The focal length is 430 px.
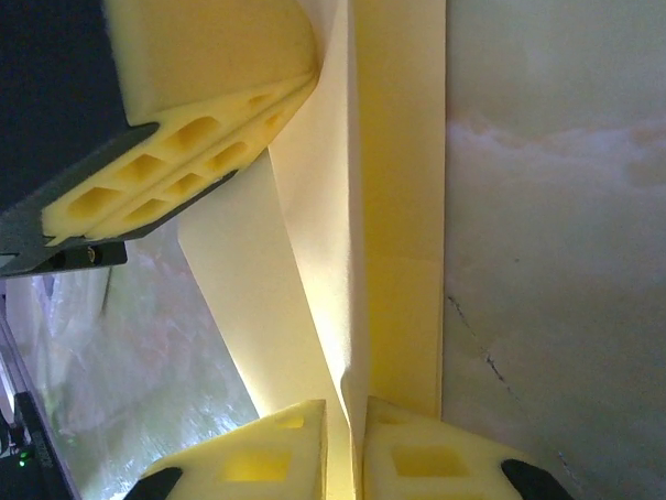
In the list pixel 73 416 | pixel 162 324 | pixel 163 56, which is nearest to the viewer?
pixel 163 56

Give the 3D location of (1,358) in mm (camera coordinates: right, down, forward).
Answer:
(-408, 133, 521)

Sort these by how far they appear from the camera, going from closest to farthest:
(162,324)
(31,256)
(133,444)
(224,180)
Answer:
(31,256) → (224,180) → (162,324) → (133,444)

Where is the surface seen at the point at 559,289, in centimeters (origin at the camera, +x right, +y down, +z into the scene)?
(3.6, 0.6, 6.9)

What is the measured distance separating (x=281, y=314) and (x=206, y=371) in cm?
5.4

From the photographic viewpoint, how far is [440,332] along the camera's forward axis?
0.276ft

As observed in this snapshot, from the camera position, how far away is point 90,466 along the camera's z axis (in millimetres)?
266

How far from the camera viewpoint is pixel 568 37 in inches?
2.61

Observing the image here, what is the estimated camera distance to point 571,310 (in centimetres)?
6.7

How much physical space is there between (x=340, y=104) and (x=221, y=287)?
7.2 cm

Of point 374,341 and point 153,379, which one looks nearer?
point 374,341

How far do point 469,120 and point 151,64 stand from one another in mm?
54

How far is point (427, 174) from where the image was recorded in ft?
0.279

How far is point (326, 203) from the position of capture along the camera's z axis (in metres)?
0.103

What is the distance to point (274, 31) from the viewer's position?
0.261ft

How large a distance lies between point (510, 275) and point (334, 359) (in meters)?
0.047

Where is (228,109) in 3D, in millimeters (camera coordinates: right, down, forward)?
(-19, -25, 76)

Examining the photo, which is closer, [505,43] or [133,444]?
[505,43]

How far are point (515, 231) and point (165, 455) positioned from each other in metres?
0.175

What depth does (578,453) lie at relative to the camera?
0.067m

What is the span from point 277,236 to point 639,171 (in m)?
0.083

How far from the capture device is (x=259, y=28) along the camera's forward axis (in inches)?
3.04

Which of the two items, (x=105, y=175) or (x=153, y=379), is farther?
(x=153, y=379)
